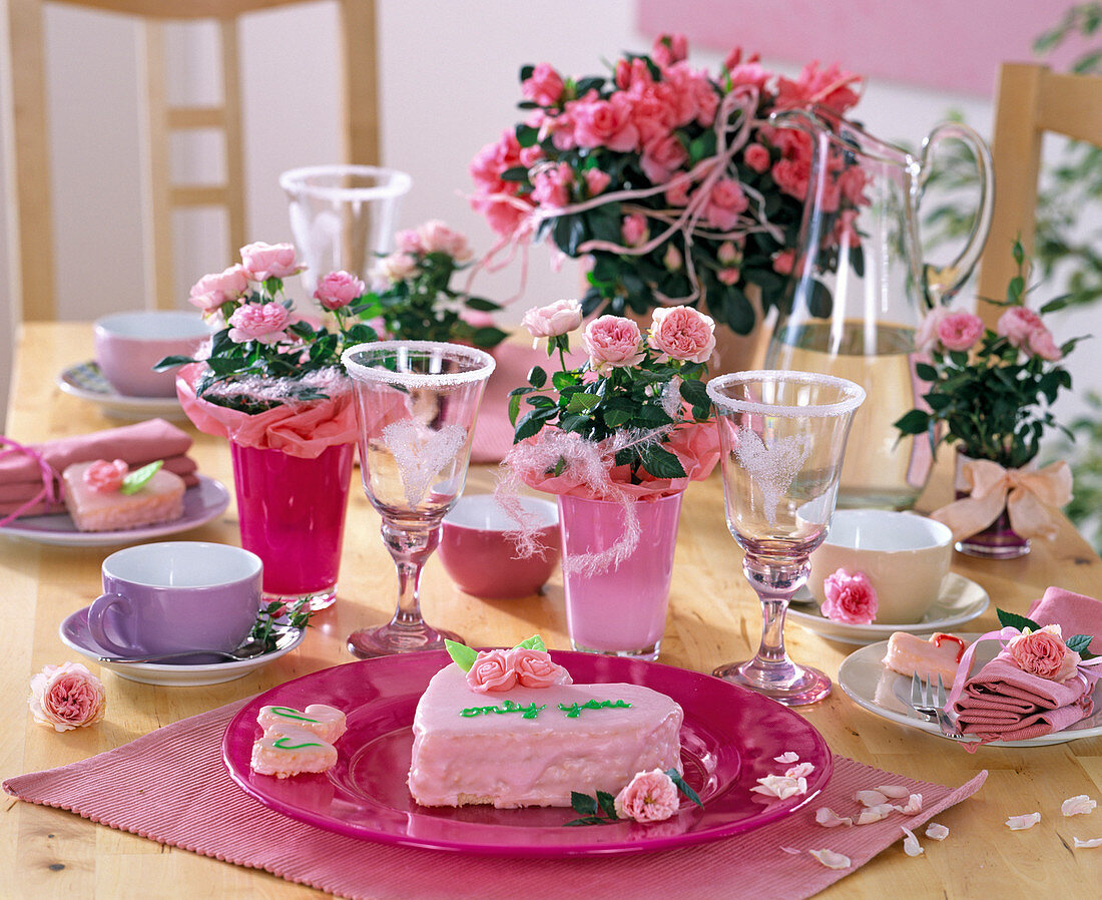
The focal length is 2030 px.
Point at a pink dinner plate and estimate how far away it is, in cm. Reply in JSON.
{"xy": [395, 814], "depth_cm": 100.5}
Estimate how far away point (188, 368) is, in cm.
129.4
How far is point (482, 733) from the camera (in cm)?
102.1
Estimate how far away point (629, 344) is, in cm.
115.4
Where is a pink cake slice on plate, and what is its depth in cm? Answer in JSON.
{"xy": [537, 742], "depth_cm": 102.2}
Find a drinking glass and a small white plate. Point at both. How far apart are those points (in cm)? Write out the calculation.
Drinking glass: pixel (780, 503), depth ≈ 113.0 cm
Small white plate: pixel (162, 670), depth ≈ 114.7 cm
Gap across the image ≈ 36.0 cm
Depth gap = 114.7 - 113.0 = 1.7 cm
Distance = √(gap across the image² + depth gap²) = √(36.0² + 1.7²) = 36.0 cm
